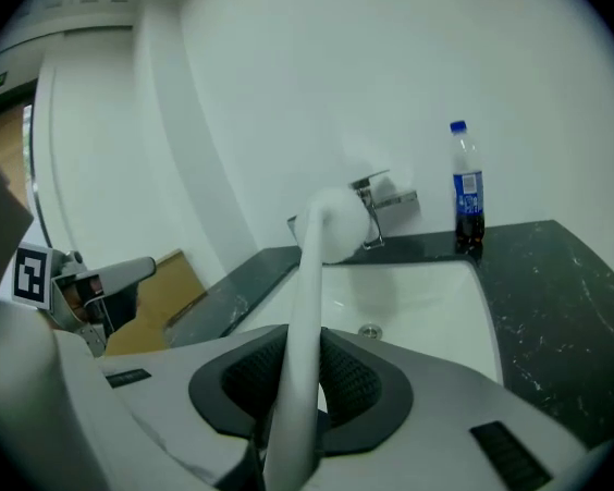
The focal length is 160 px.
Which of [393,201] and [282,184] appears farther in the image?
[282,184]

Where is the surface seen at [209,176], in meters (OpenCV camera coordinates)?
(-0.423, -0.295, 0.620)

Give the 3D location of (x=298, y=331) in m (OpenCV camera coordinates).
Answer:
(-0.005, 0.055, 0.099)

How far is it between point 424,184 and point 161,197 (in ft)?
3.873

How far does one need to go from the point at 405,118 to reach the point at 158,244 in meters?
1.173

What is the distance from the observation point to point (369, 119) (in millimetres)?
340

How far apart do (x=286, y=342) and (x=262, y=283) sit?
424 mm

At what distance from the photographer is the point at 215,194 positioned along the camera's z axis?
0.641m

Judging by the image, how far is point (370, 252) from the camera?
0.447 m

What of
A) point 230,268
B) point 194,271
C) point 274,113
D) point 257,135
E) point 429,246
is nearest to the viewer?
point 429,246

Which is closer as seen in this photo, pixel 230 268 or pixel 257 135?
pixel 257 135

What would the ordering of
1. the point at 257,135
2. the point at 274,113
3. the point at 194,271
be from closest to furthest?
the point at 274,113, the point at 257,135, the point at 194,271

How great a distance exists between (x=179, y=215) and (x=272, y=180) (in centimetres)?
51.1

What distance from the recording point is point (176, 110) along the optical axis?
0.472 meters

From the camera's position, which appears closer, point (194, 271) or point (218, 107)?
point (218, 107)

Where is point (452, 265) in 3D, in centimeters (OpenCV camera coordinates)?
(30.9, 4.4, 28.4)

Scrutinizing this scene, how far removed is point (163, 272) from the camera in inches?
28.01

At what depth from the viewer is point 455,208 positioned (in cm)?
33.9

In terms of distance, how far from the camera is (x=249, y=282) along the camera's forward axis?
1.743ft

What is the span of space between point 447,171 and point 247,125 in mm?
657

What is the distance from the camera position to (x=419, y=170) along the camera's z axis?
345 millimetres

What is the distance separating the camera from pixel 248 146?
55.3 cm

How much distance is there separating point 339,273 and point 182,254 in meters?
0.862
